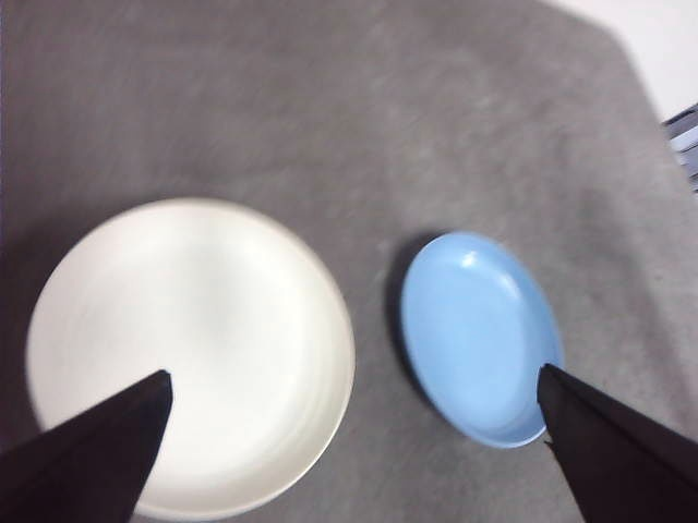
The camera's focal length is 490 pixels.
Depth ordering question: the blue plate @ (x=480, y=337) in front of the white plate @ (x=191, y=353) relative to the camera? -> No.
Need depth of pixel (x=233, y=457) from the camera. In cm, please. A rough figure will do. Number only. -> 32
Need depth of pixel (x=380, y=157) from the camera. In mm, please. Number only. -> 502
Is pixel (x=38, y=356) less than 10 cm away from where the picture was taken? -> No.
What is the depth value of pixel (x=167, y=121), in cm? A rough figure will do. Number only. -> 39
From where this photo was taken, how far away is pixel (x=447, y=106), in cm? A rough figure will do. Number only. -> 60
